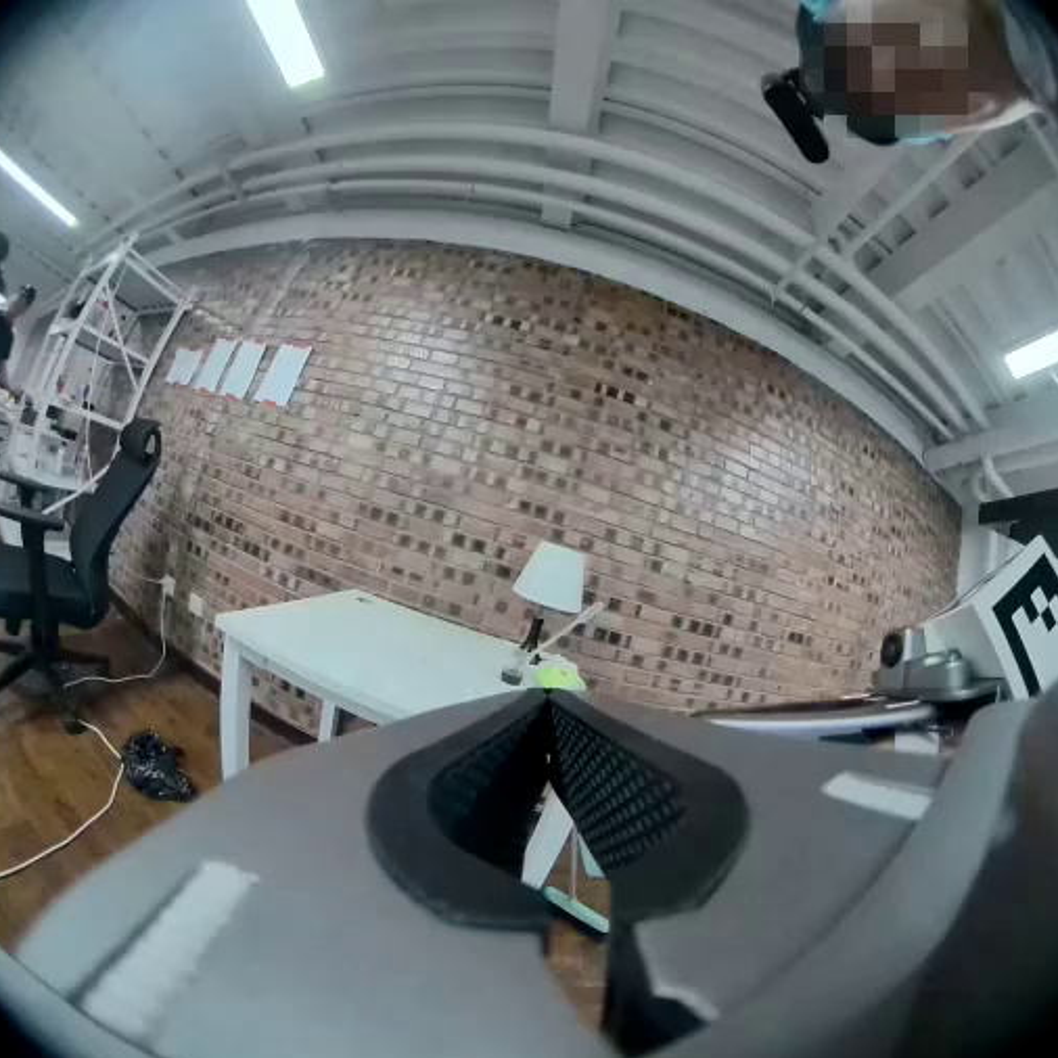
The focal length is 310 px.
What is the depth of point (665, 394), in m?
1.196
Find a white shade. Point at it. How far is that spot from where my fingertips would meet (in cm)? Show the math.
Where the fingertips would meet: pixel (565, 678), depth ~ 11.0 cm
White shade: pixel (550, 582), depth ~ 86.4 cm
Ahead = object depth - fingertip depth = 86.4 - 11.0 = 75.4 cm
Right of the fingertips ~ 1.2 cm
Down from the fingertips ~ 8.1 cm
Straight-line distance = sqrt(ahead**2 + right**2 + down**2) = sqrt(75.4**2 + 1.2**2 + 8.1**2) = 75.8 cm
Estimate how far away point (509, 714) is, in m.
0.090
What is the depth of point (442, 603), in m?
1.072
